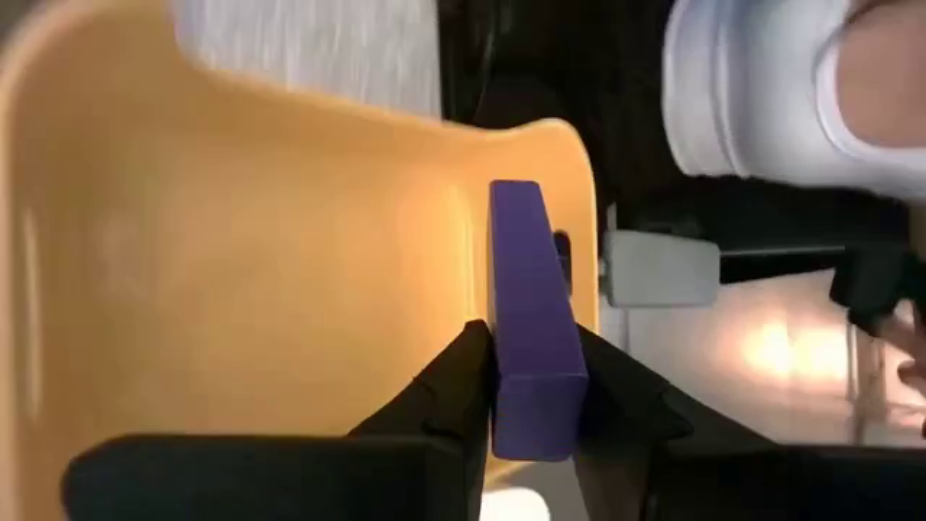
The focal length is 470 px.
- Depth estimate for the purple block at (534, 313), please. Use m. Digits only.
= 0.090
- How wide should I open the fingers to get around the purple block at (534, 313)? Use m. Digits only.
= 0.016
